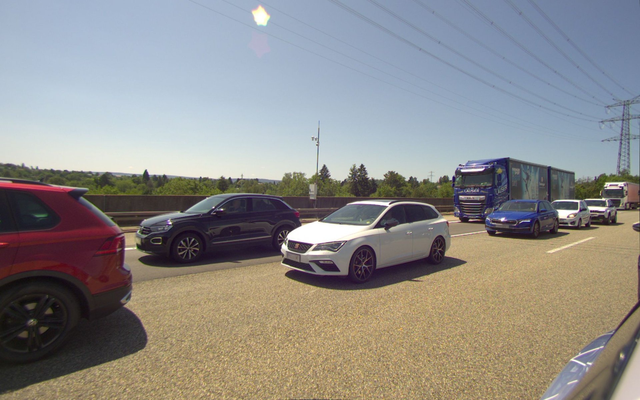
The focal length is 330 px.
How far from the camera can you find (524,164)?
2181cm

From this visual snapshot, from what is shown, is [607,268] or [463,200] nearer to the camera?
[607,268]

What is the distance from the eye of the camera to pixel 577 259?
806 cm

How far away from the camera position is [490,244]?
34.6ft

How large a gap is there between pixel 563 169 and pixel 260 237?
2961 centimetres

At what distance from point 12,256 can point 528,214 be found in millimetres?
14555

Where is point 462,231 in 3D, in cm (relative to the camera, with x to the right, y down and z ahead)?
(641, 148, 1449)

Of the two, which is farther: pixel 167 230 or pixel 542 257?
pixel 542 257

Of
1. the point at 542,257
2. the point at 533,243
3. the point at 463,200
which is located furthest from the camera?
the point at 463,200

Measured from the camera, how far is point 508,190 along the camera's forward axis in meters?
20.0

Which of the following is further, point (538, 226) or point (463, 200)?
point (463, 200)

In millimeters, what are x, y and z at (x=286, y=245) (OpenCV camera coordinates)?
(-540, 893, 6211)

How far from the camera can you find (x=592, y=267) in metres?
7.13

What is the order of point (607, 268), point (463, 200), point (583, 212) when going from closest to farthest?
1. point (607, 268)
2. point (583, 212)
3. point (463, 200)

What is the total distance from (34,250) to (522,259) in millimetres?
9192

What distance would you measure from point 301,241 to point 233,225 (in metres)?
2.75

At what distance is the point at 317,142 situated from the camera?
20.7m

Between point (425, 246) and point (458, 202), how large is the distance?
1487 cm

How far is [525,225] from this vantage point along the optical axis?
12405 mm

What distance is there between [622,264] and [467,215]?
1263 cm

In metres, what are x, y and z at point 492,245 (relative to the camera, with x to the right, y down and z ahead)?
(5.55, 1.48, 10.37)

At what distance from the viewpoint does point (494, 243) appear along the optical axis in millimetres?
10690

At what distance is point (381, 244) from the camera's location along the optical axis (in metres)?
6.12
